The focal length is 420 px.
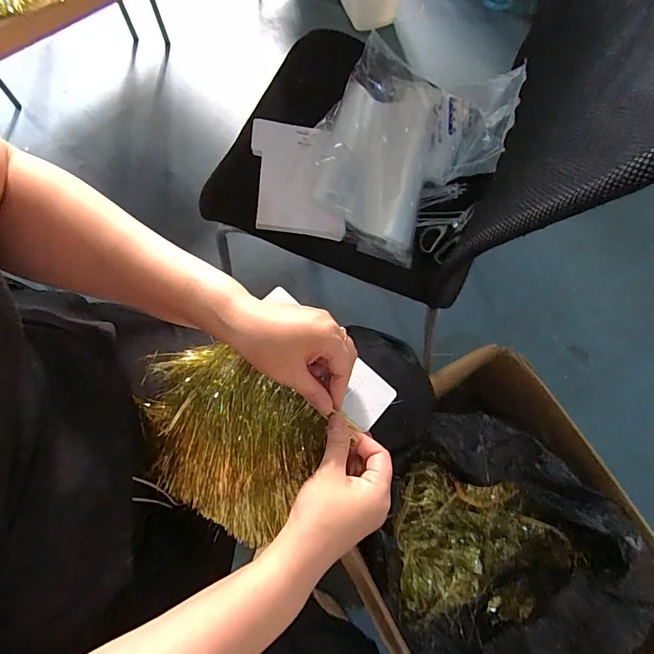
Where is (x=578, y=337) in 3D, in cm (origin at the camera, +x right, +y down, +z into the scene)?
(64.7, 2.7, 107.0)

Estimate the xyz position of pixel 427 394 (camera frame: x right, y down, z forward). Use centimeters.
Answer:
(10.6, 7.1, 44.0)

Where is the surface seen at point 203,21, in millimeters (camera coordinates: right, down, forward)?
(-420, -1041, 1421)

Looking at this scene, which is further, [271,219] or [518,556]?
[518,556]

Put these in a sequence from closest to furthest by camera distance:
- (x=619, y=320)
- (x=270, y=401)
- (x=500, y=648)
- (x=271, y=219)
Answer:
(x=270, y=401) → (x=271, y=219) → (x=500, y=648) → (x=619, y=320)

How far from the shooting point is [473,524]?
78.9 centimetres

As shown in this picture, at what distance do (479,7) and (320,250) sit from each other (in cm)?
156.1

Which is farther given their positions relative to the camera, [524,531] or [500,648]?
[524,531]

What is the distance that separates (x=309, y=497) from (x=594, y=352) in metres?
1.002

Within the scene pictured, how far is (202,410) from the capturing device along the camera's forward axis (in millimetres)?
394

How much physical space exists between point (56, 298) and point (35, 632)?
0.290 m

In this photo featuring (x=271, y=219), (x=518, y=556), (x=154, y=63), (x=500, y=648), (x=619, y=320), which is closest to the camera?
(x=271, y=219)

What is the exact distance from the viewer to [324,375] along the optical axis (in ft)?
1.294

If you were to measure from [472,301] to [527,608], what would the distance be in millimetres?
718

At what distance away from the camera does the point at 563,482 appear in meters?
0.726

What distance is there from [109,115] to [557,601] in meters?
1.701

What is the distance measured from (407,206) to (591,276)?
28.47 inches

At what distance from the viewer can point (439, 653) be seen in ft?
2.358

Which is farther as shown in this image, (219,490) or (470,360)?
(470,360)

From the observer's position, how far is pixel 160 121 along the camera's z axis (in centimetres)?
134.2

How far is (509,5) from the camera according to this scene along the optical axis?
61.79 inches

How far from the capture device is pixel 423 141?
0.672 m

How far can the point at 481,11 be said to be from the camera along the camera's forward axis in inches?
62.64
